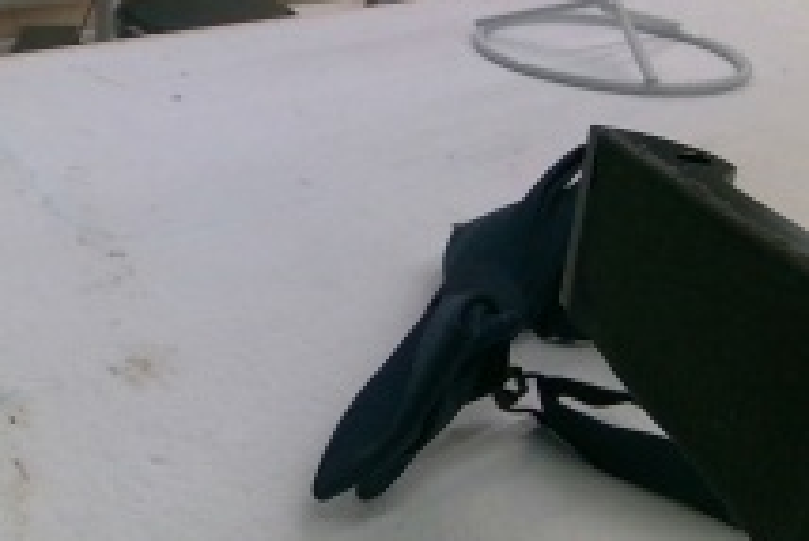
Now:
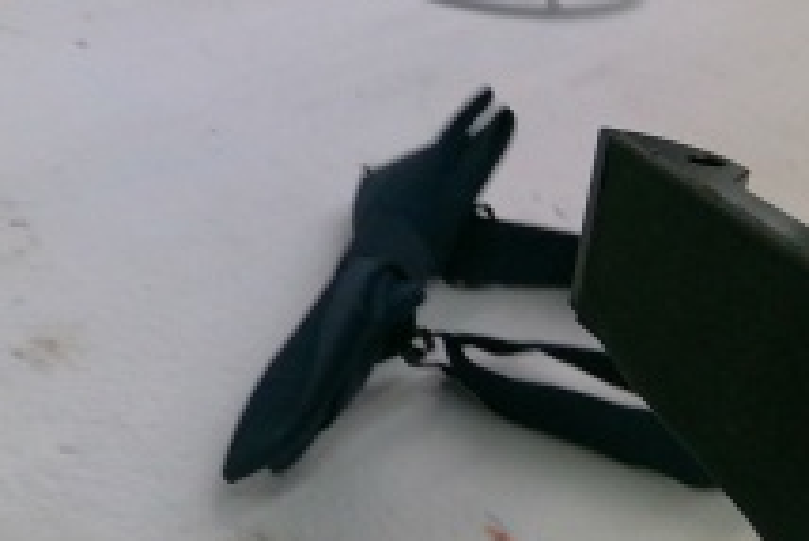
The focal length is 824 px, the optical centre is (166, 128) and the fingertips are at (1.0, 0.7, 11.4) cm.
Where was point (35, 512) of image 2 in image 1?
[128, 514]
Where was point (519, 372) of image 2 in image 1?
[615, 418]
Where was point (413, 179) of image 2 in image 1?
[505, 229]
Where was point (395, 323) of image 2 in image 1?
[487, 351]
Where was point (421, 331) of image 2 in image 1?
[514, 370]
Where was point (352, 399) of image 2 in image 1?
[443, 427]
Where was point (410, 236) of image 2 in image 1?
[502, 278]
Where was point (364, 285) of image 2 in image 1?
[456, 316]
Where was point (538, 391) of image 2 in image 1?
[635, 440]
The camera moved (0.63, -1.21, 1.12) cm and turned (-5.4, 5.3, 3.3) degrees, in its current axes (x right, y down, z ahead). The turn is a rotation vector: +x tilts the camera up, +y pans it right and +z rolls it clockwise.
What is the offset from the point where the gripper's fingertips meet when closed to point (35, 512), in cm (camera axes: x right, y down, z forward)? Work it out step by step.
In image 1: (128, 514)
Lens distortion: small
Corrected for the turn = (128, 514) rotated by (5.4, -5.3, -3.3) degrees = (74, 429)
Parallax in y = 429 - 512 = -83 px
Pixels from centre = 429 - 128 = 301 px
Depth = (focal length * move down - pixels from centre * move ahead) / parallax = (824 * (-1.21) - 301 * 1.12) / (-83) = (-997.04 - 337.12) / (-83) = -1334.16 / (-83) = 16.1 cm
Right of the camera = (x - centre x) * depth / focal length = (35 - 166) * 16.1 / 824 = -2.6 cm
Down from the camera = (y - centre y) * depth / focal length = (512 - 128) * 16.1 / 824 = 7.5 cm
From the fingertips = (right, down, depth) - fingertips = (-2.6, 7.5, 16.1) - (1.0, 0.7, 11.4) = (-3.6, 6.8, 4.7) cm
If I closed now, would that point be between the fingertips? no
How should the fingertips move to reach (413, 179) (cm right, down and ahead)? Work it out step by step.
In image 1: (505, 229)
Lens distortion: small
Corrected for the turn = (505, 229) rotated by (5.4, -5.3, -3.3) degrees = (420, 132)
Parallax in y = 132 - 179 = -47 px
Pixels from centre = 132 - 128 = 4 px
Depth = (focal length * move down - pixels from centre * move ahead) / parallax = (824 * (-1.21) - 4 * 1.12) / (-47) = (-997.04 - 4.48) / (-47) = -1001.52 / (-47) = 21.3 cm
Right of the camera = (x - centre x) * depth / focal length = (413 - 166) * 21.3 / 824 = 6.4 cm
Down from the camera = (y - centre y) * depth / focal length = (179 - 128) * 21.3 / 824 = 1.3 cm
From the fingertips = (right, down, depth) - fingertips = (6.4, 1.3, 21.3) - (1.0, 0.7, 11.4) = (5.4, 0.6, 9.9) cm
If I closed now, would that point be between the fingertips? no
